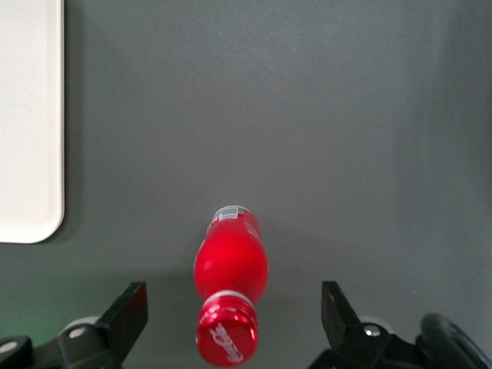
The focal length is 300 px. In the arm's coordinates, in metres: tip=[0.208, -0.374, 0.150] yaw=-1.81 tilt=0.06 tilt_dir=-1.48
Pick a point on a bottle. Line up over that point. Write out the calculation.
Bottle: pixel (231, 263)
Going straight down, the gripper lands at: (230, 286)
Gap right in the image ≈ 0.001 m
Gap up in the image ≈ 0.003 m
Image right, in the arm's axes = (cos(yaw), sin(yaw)) = (cos(-1.81), sin(-1.81)) = (-0.237, -0.972)
Image up, in the arm's axes = (-sin(yaw), cos(yaw)) = (0.972, -0.237)
Move = gap right × image right + gap up × image up = 0.001 × (-0.237, -0.972) + 0.003 × (0.972, -0.237) = (0.003, -0.002) m
Target = tip + move = (0.208, -0.374) + (0.003, -0.002) = (0.211, -0.376) m
Length of the move = √(0.003² + (-0.002)²) = 0.004 m
Lined up to begin with (within 0.02 m)? 0.004 < 0.02, so yes
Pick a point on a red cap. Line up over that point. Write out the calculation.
Red cap: pixel (227, 330)
Going straight down, the gripper lands at: (230, 286)
Gap right in the image ≈ -0.001 m
Gap up in the image ≈ -0.012 m
Image right, in the arm's axes = (cos(yaw), sin(yaw)) = (cos(-1.81), sin(-1.81)) = (-0.237, -0.972)
Image up, in the arm's axes = (-sin(yaw), cos(yaw)) = (0.972, -0.237)
Move = gap right × image right + gap up × image up = -0.001 × (-0.237, -0.972) + (-0.012) × (0.972, -0.237) = (-0.011, 0.004) m
Target = tip + move = (0.208, -0.374) + (-0.011, 0.004) = (0.197, -0.370) m
Length of the move = √((-0.011)² + 0.004²) = 0.012 m
Lined up to begin with (within 0.02 m)? 0.012 < 0.02, so yes
